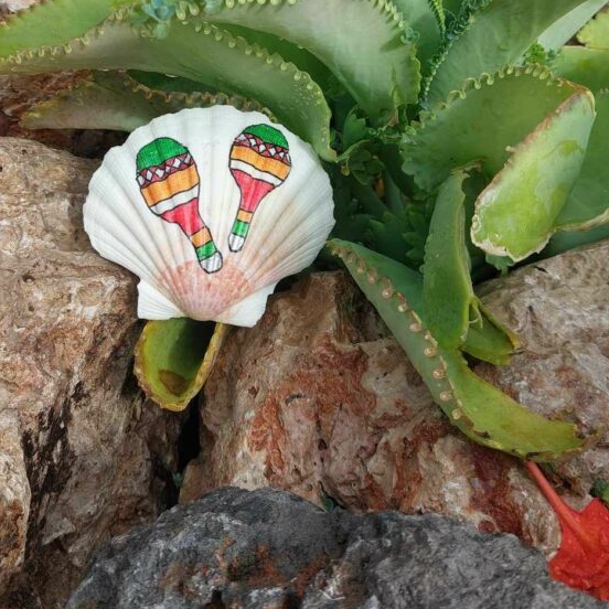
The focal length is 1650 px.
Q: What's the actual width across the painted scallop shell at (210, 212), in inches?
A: About 4.3 inches.
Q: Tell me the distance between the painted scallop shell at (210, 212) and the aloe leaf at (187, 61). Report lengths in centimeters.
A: They're about 6.8 centimeters apart.
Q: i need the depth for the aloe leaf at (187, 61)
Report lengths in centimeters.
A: I'd say 73.1 centimeters.
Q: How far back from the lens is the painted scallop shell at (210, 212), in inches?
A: 28.4 inches or so.
